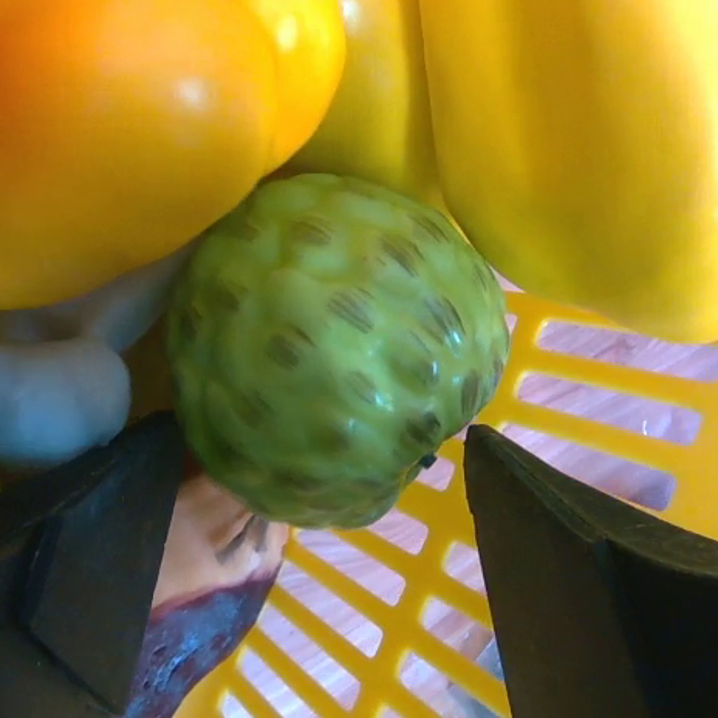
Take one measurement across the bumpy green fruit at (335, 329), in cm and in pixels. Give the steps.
Physical span ≈ 6.7 cm
Endpoints: (205, 471), (441, 215)
Span in pixels = √((441 - 205)² + (471 - 215)²) = 348 px
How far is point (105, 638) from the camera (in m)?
0.100
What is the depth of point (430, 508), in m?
0.160
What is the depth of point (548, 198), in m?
0.102
